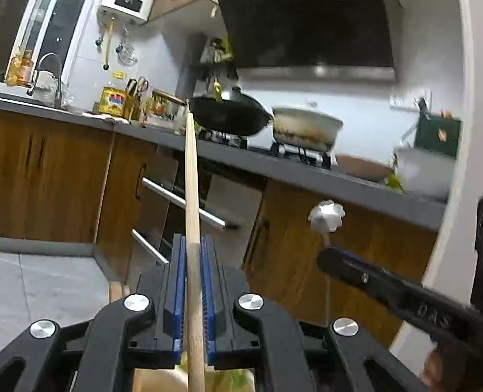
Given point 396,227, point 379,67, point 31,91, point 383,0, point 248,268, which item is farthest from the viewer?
point 31,91

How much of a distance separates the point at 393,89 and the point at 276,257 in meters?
0.81

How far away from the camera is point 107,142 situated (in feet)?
4.72

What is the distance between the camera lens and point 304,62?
48.26 inches

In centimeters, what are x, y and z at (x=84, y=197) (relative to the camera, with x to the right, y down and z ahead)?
(-82.3, 2.2, 143.7)

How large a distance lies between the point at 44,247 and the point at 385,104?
1.75 metres

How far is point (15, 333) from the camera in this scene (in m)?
0.76

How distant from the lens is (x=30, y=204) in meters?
1.24

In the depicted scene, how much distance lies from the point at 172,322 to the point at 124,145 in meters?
1.41

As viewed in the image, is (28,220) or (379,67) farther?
(28,220)

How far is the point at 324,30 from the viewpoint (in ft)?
3.48

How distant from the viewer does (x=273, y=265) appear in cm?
68.3

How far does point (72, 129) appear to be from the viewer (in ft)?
4.24

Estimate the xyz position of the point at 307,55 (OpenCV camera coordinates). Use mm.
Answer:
(308, -600, 1194)

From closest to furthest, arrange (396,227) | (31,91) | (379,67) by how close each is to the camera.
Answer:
(396,227)
(379,67)
(31,91)

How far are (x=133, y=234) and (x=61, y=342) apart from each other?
3.597ft

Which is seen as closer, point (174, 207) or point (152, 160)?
point (174, 207)

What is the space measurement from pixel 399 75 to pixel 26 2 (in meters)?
2.25

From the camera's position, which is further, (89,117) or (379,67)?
(89,117)

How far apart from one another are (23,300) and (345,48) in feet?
5.49

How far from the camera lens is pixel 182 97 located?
75.91 inches

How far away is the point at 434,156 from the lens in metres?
0.51

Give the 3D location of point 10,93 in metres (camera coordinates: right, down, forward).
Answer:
(-1.402, -0.619, 1.365)
